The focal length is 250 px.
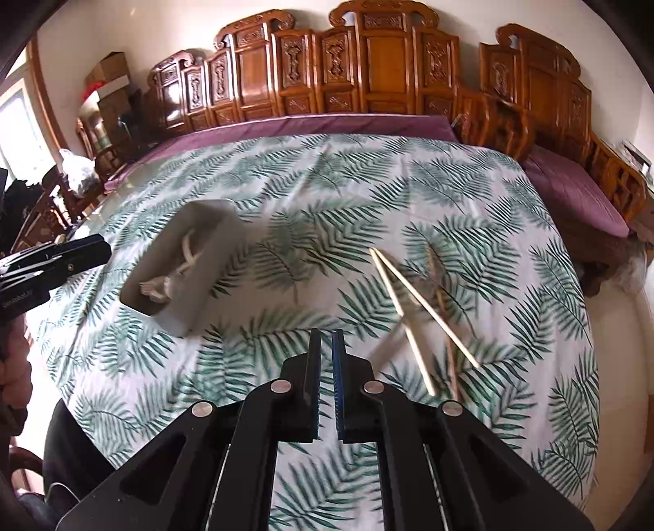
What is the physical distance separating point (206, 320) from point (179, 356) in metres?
0.059

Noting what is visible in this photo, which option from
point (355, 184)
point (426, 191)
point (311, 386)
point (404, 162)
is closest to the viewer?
point (311, 386)

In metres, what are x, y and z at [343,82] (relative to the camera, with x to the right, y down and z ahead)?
(0.087, -0.935, 0.954)

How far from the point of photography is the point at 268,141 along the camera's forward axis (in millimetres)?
615

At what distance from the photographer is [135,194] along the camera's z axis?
23.35 inches

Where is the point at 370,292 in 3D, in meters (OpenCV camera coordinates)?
(0.052, 0.019, 0.286)

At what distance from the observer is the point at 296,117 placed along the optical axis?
1.076 meters

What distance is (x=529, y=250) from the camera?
0.292 metres

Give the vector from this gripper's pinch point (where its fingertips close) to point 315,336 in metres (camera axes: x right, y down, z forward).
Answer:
(-0.006, -0.008, -0.014)

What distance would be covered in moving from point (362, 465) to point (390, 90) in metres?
1.308

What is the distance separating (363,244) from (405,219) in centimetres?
8.1

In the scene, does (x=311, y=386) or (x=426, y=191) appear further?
(x=426, y=191)

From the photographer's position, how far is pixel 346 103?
3.370ft

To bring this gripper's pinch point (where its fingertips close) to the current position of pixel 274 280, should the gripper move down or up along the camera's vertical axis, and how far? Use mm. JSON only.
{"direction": "up", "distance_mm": 31}

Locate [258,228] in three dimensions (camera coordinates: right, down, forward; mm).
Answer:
(-104, -74, 380)

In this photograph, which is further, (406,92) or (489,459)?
(406,92)

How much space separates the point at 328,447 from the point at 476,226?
35.4 centimetres

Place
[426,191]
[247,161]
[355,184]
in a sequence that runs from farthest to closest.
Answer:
[247,161], [355,184], [426,191]

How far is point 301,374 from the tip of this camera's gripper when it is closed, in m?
0.041

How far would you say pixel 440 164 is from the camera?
45.2 centimetres

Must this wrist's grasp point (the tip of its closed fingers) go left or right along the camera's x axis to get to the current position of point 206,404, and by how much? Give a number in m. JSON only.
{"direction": "left", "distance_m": 0.041}

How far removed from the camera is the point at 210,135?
1135mm

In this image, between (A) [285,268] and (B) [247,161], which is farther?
(B) [247,161]

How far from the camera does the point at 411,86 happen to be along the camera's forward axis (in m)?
0.874

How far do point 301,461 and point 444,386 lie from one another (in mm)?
152

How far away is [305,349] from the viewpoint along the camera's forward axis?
25.4 centimetres

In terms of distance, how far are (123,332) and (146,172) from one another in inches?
28.68
